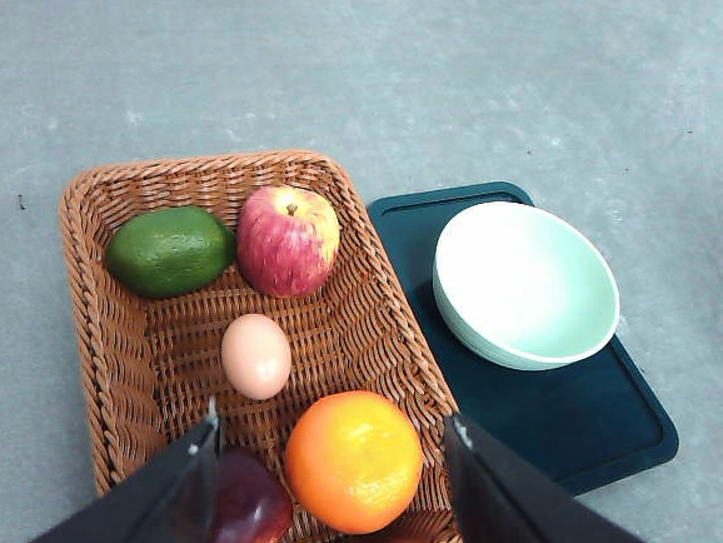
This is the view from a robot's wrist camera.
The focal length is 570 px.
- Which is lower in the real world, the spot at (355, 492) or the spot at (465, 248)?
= spot at (465, 248)
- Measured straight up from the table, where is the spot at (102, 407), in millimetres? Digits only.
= 63
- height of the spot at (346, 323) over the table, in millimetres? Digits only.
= 19
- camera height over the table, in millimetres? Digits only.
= 365
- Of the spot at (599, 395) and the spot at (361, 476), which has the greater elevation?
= spot at (361, 476)
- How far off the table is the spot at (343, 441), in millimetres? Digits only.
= 71
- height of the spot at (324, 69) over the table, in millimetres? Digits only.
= 0
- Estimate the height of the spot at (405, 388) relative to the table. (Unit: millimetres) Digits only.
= 46
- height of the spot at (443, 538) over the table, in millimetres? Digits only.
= 62
